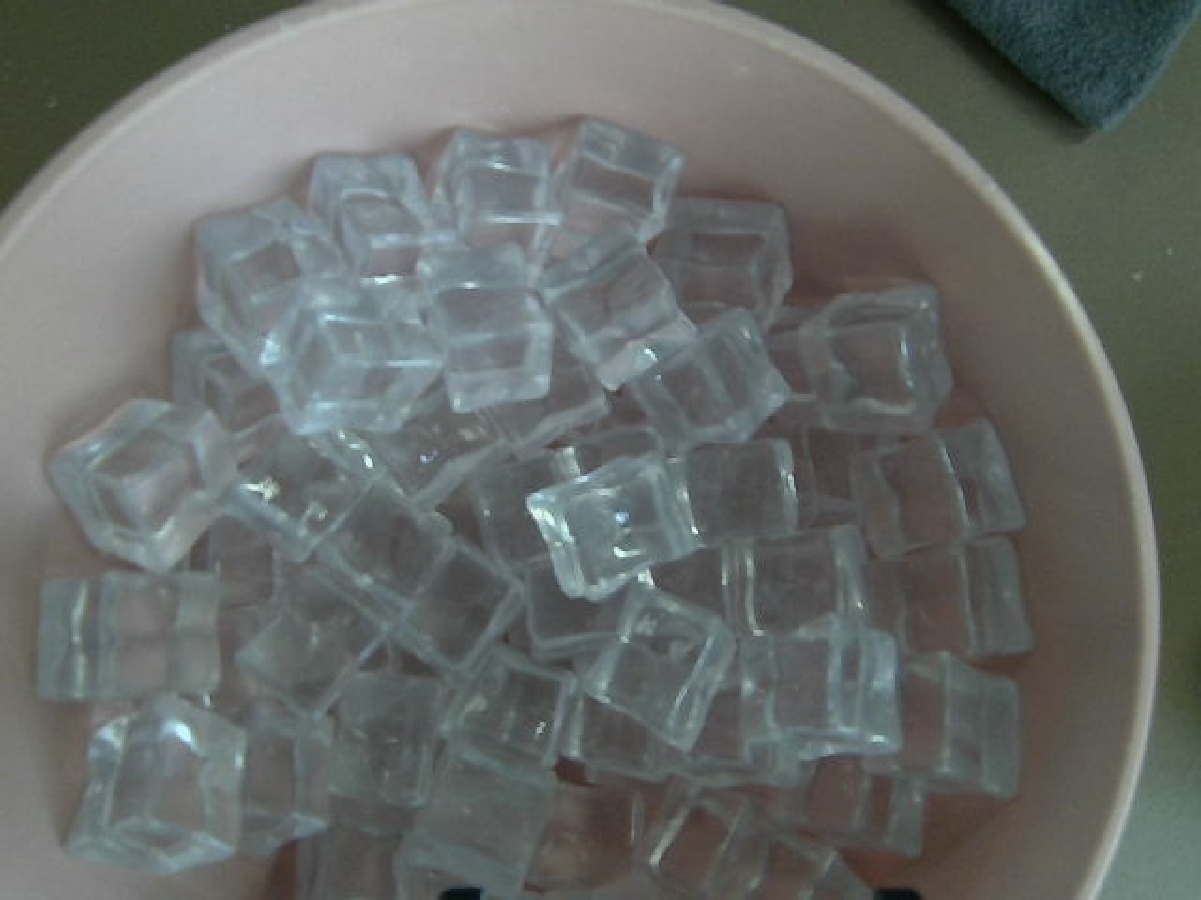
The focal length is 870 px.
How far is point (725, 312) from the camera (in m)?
0.178
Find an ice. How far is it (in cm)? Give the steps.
Location: (601, 525)
Opposite edges: (548, 554), (688, 496)
Span in the image = sqrt((688 - 548)^2 + (554 - 496)^2) = 152 px
Actual span ≈ 3.0 cm
Depth = focal length * actual span / span in the image = 870 * 3.0 / 152 = 17.2 cm
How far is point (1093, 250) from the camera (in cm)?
25.3
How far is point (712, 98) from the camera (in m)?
0.156
